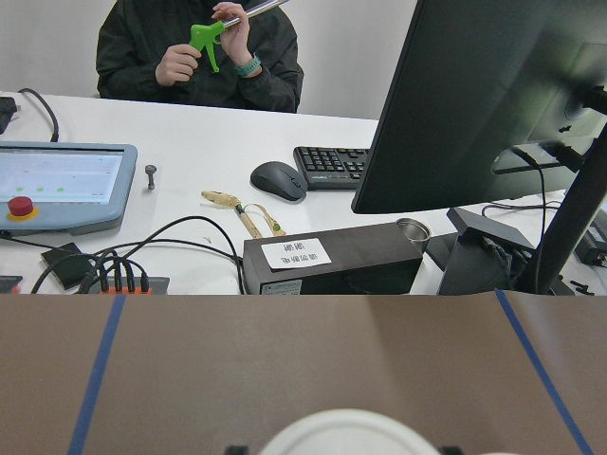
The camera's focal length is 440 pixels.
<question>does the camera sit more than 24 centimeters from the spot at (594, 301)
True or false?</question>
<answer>true</answer>
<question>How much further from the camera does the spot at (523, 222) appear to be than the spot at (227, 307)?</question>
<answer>~38.8 centimeters</answer>
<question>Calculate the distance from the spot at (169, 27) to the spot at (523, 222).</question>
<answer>~97.6 centimeters</answer>
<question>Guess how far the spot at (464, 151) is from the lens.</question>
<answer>~50.9 centimeters</answer>
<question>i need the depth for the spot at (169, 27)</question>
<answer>~114.9 centimeters</answer>
